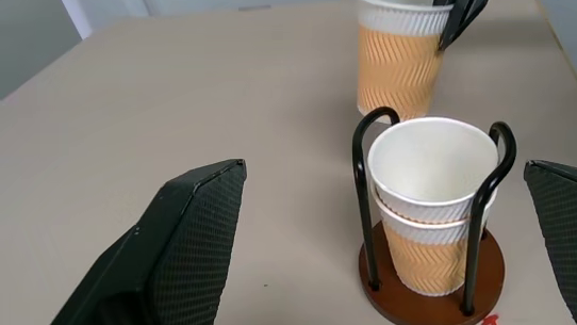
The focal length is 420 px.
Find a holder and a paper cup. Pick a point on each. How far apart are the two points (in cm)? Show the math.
Holder: pixel (455, 312), depth: about 27.4 cm
Paper cup: pixel (400, 27), depth: about 29.6 cm
Offset in the image plane: about 19.5 cm
Depth offset = 29.6 - 27.4 = 2.2 cm
Straight-line distance = sqrt(offset in the image plane^2 + depth offset^2) = sqrt(19.5^2 + 2.2^2) = 19.6 cm
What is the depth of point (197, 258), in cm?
7.4
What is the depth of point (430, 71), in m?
0.324
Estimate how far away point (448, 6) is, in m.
0.286
